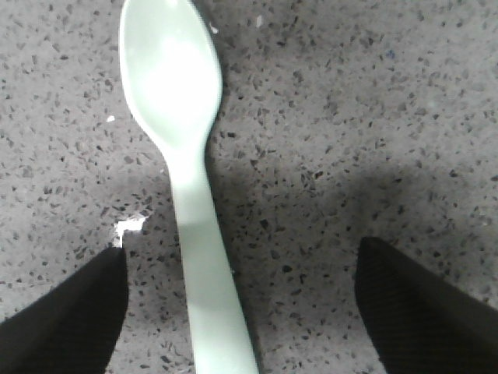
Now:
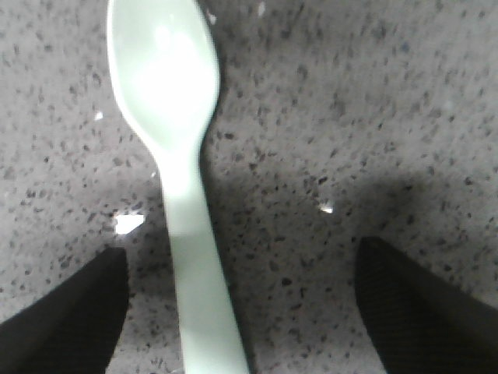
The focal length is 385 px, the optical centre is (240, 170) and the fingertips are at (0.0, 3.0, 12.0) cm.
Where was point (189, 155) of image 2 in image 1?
[195, 153]
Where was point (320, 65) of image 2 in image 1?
[314, 70]
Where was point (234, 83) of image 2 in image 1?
[235, 87]
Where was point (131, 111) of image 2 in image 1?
[140, 112]
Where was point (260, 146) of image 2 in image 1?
[260, 143]
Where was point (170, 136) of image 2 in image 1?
[177, 136]
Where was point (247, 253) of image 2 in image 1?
[249, 242]
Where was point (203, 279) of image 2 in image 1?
[209, 267]
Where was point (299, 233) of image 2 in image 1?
[298, 223]
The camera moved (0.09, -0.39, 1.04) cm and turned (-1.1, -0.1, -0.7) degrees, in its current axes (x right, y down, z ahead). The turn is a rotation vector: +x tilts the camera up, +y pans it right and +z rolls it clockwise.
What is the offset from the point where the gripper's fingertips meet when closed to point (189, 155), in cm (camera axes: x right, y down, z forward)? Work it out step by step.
Match in image 1: (195, 153)
Lens distortion: small
Corrected for the turn = (195, 153) rotated by (1.1, 0.1, 0.7) degrees = (196, 145)
Disparity in y = 145 - 155 = -10 px
Pixels from centre = 145 - 170 = -25 px
Depth = (focal length * move down - pixels from centre * move ahead) / disparity = (385 * (-0.39) - (-25) * 1.04) / (-10) = (-150.15 - (-26)) / (-10) = -124.15 / (-10) = 12.4 cm
Right of the camera = (x - centre x) * depth / focal length = (189 - 240) * 12.4 / 385 = -1.6 cm
Down from the camera = (y - centre y) * depth / focal length = (155 - 170) * 12.4 / 385 = -0.5 cm
Offset = (right, down, depth) - fingertips = (-1.6, -0.5, 12.4) - (0.0, 3.0, 12.0) = (-1.6, -3.5, 0.4) cm
Would closing now pinch that exact spot? no
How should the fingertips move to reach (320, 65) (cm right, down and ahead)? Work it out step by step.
Match in image 1: (314, 70)
Lens distortion: small
Corrected for the turn = (314, 70) rotated by (1.1, 0.1, 0.7) degrees = (316, 63)
Disparity in x = 316 - 320 = -4 px, too small to triangulate
Estimated depth ~ 12.3 cm
Right of the camera = (x - centre x) * depth / focal length = (320 - 240) * 12.3 / 385 = 2.6 cm
Down from the camera = (y - centre y) * depth / focal length = (65 - 170) * 12.3 / 385 = -3.4 cm
Offset = (right, down, depth) - fingertips = (2.6, -3.4, 12.3) - (0.0, 3.0, 12.0) = (2.6, -6.4, 0.3) cm
Would closing now pinch that exact spot? no
